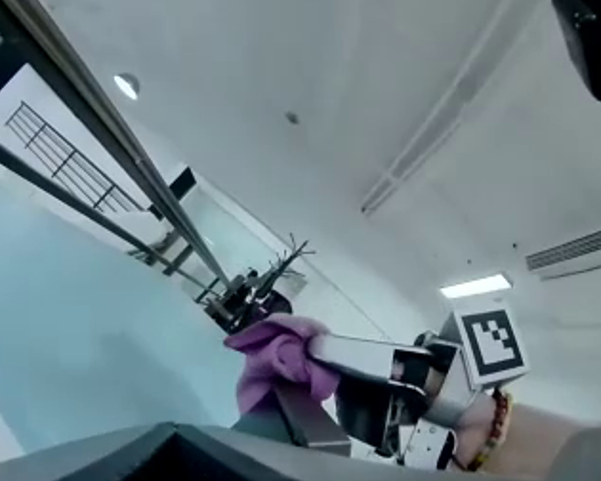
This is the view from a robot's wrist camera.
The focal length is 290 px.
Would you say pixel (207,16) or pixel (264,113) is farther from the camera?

pixel (264,113)

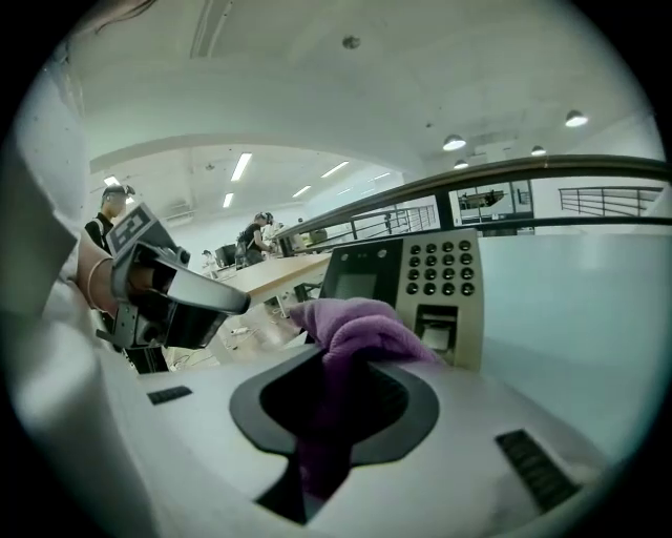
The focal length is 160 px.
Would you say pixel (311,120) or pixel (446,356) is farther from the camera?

pixel (311,120)

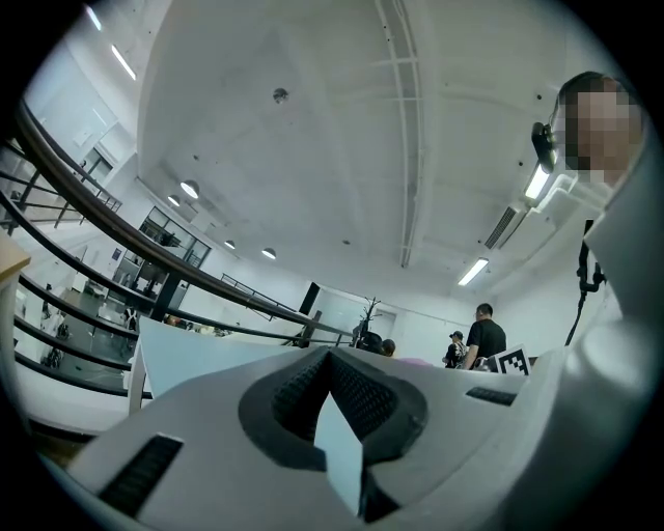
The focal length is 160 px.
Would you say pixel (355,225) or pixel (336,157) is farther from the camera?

pixel (355,225)

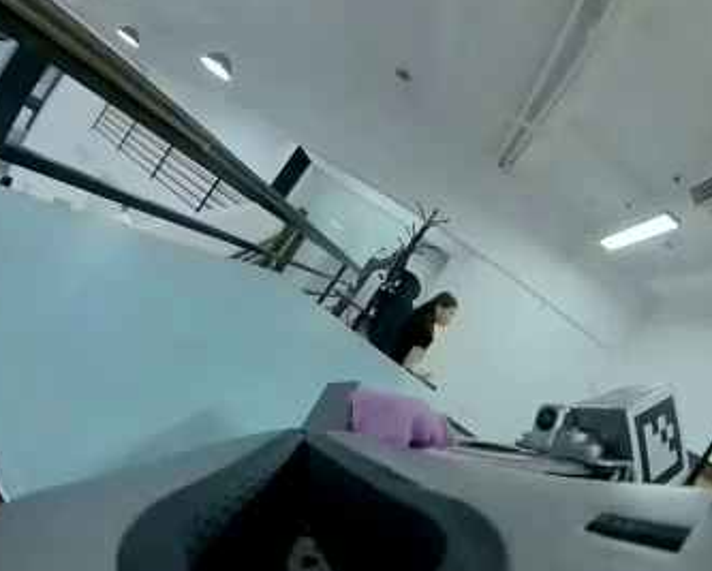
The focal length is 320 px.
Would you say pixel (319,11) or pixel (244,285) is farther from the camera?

pixel (319,11)

